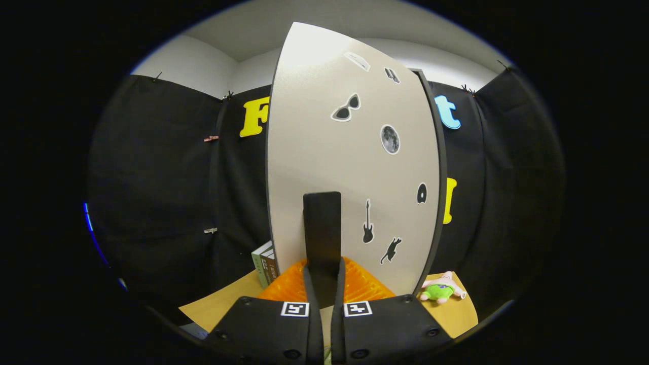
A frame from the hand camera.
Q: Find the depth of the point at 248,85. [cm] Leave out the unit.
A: 96.3
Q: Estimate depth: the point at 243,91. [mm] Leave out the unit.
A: 966
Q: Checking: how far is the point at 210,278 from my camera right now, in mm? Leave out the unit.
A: 796
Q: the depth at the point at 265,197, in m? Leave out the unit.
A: 0.919
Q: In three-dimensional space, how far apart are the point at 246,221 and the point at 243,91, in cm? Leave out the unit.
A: 113.2
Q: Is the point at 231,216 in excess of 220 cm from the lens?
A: no
